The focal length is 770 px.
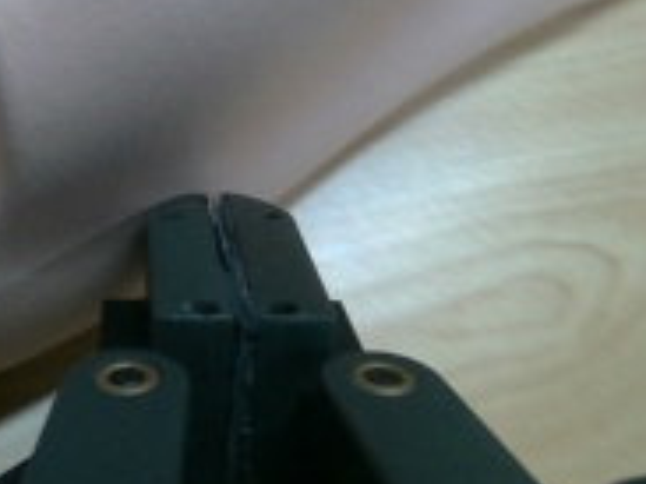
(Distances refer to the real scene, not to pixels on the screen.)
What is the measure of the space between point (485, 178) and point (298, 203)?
0.131 ft

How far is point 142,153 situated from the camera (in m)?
0.094

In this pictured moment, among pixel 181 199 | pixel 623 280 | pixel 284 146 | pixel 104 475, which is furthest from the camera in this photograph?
pixel 623 280

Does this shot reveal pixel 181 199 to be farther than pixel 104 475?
Yes

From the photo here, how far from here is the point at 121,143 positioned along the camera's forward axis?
90 mm

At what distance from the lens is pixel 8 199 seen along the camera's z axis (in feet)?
0.269

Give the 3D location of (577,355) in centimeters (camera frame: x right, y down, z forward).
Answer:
(4.4, 2.0, 14.8)

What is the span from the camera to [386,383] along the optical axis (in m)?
0.081

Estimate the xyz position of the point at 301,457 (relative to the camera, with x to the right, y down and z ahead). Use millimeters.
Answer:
(-2, 23, 84)

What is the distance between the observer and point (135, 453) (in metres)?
0.062

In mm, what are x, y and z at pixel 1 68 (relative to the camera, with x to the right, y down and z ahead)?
(-34, -19, 78)

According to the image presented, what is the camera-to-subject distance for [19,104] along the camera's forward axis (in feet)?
0.260

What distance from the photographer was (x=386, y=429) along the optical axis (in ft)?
0.231

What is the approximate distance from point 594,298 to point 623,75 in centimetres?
5.8

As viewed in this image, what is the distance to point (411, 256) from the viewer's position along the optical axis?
14.4 centimetres

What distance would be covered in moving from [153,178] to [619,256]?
0.101 metres

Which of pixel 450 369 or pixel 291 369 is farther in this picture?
pixel 450 369

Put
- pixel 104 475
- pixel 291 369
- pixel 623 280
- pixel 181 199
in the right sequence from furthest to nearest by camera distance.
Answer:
1. pixel 623 280
2. pixel 181 199
3. pixel 291 369
4. pixel 104 475

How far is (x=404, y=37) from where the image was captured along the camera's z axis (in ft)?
0.491

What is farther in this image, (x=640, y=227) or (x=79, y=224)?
(x=640, y=227)

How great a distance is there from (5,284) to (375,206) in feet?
0.247

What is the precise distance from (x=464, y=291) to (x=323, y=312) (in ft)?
0.215

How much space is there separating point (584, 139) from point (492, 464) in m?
0.119
